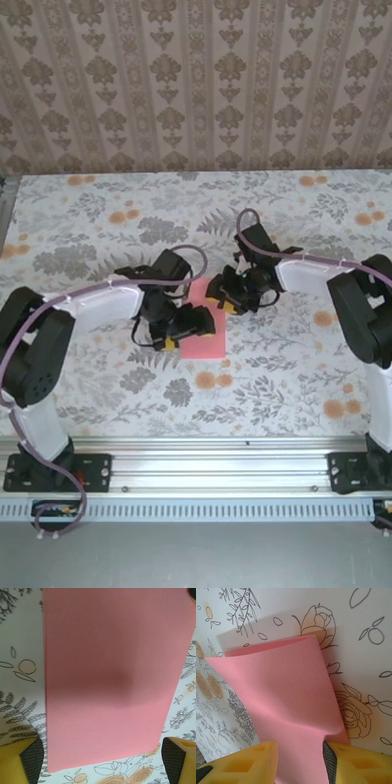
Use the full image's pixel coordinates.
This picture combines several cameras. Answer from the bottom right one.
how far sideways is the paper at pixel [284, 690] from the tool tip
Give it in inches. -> 0.4 inches to the left
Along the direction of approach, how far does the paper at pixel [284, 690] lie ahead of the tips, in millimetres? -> roughly 9 millimetres
